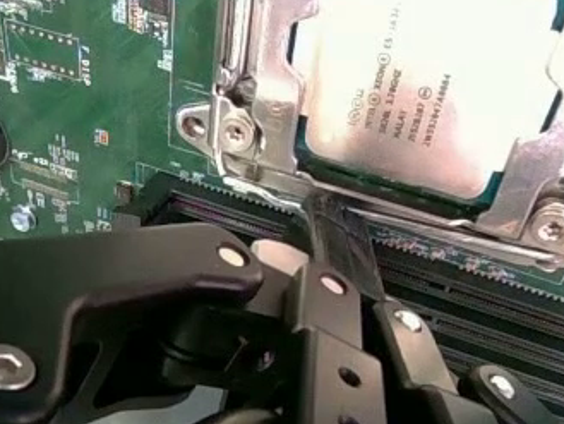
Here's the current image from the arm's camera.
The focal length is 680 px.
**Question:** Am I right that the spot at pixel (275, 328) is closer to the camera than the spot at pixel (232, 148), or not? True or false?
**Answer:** True.

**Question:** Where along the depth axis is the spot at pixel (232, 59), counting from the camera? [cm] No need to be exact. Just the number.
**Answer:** 14

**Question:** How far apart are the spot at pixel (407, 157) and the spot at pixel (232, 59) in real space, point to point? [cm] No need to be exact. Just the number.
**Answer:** 4

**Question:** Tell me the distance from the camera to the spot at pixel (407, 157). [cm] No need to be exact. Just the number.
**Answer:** 14

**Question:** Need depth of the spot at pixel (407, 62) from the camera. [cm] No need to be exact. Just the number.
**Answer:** 13

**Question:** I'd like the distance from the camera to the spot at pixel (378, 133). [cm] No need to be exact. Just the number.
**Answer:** 14

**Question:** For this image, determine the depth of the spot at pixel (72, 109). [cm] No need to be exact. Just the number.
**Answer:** 17

